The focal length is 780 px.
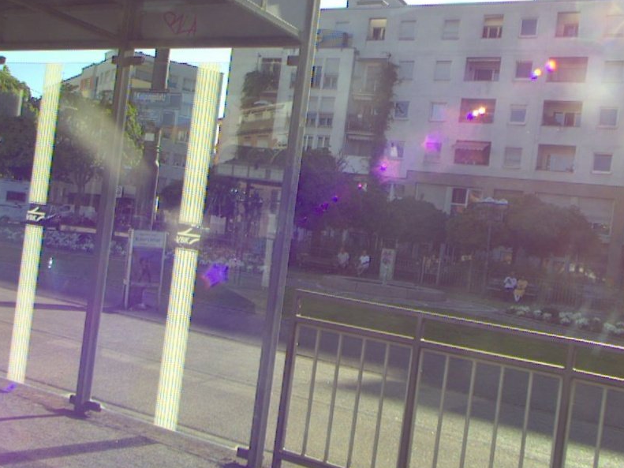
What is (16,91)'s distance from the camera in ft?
158

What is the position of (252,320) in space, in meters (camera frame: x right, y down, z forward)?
(-1.02, 1.40, 13.16)

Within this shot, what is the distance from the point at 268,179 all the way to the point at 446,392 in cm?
2581

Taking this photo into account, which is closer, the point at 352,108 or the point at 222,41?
the point at 222,41

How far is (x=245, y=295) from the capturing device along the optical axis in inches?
666

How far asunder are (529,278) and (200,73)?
30409mm

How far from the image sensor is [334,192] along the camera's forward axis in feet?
113

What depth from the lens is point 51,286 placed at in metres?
14.1

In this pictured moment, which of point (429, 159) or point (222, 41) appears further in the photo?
point (429, 159)

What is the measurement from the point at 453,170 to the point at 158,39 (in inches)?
2009

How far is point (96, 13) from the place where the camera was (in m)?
5.04

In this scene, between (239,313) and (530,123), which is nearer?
(239,313)

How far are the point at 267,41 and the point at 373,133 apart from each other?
53.2 m

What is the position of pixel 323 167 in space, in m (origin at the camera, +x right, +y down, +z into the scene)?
(0.54, -3.11, 38.32)

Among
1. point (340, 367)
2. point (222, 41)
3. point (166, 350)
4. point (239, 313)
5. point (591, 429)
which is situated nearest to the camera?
point (222, 41)

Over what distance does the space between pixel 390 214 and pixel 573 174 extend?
51.8ft

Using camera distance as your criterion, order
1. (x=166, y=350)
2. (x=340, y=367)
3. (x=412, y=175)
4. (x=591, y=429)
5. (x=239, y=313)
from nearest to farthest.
(x=591, y=429), (x=166, y=350), (x=340, y=367), (x=239, y=313), (x=412, y=175)

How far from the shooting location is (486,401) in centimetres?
911

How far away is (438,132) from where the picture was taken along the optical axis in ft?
181

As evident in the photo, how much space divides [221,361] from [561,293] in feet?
104

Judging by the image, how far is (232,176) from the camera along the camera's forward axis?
46837mm

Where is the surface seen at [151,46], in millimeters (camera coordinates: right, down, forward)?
(-953, -1066, 4572)

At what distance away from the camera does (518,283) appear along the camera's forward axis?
31943 mm
